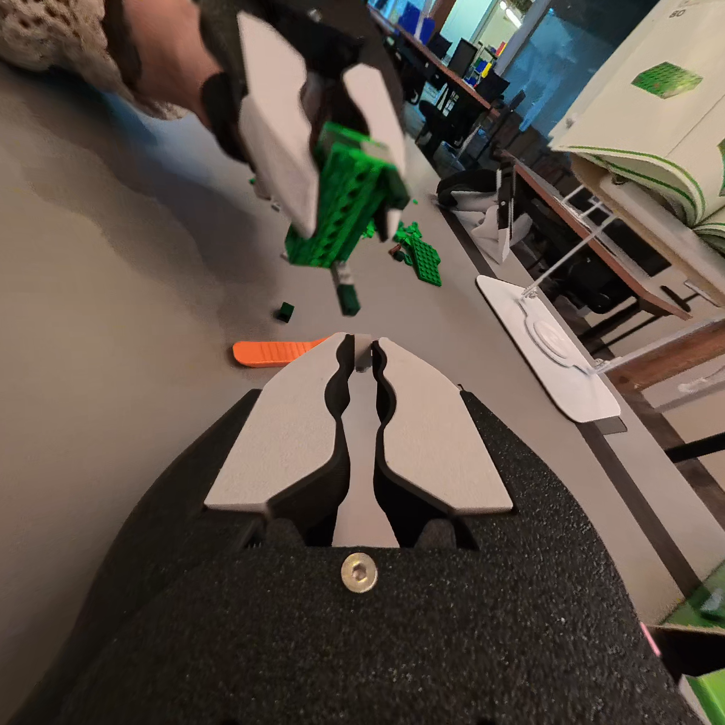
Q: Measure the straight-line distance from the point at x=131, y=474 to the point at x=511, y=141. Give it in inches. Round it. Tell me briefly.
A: Measured point to point, the point at x=131, y=474 and the point at x=511, y=141 are 238 inches apart.
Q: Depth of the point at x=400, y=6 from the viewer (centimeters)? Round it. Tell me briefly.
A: The camera is separated from the point at x=400, y=6 by 473 centimeters.
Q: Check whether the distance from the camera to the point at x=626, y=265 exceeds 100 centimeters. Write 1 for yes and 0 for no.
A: 1
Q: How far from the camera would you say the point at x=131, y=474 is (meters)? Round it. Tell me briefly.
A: The range from the camera to the point at x=131, y=474 is 0.12 meters.
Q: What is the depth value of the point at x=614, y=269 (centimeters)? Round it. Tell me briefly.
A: The range from the camera to the point at x=614, y=269 is 134 centimeters.
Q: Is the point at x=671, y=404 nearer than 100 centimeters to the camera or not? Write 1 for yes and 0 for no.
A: 0
